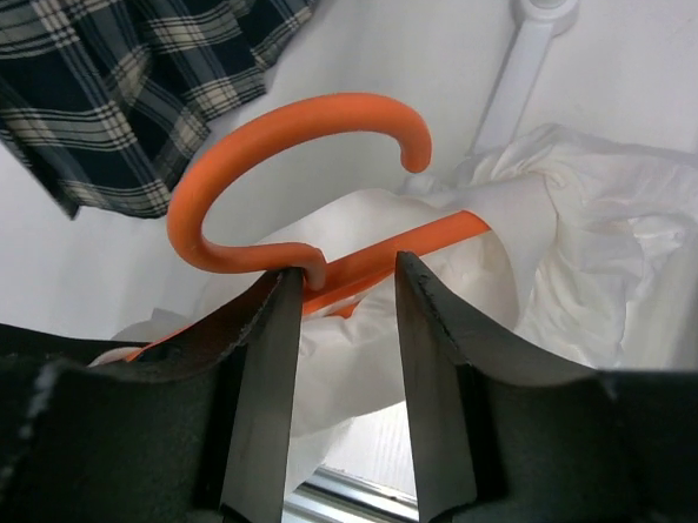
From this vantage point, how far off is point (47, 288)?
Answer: 520 mm
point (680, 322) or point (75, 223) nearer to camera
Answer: Point (680, 322)
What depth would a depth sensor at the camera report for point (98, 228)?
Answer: 515 mm
